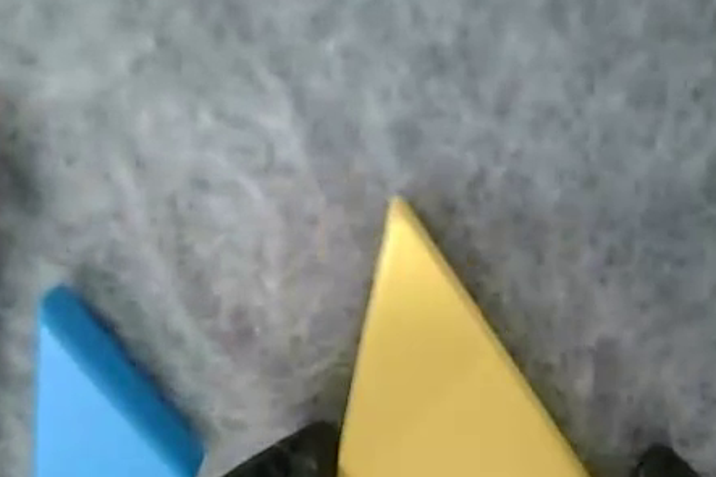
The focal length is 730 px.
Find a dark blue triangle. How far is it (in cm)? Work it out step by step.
Pixel: (115, 448)
Edges: (36, 419), (189, 426)
Size in the image = sqrt((189 - 36)**2 + (426 - 419)**2) = 153 px
Actual size ~ 2.2 cm
Depth = focal length * actual size / size in the image = 730 * 2.2 / 153 = 10.5 cm
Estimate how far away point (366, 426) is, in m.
0.11
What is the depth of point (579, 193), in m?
0.10
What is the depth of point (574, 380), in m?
0.11
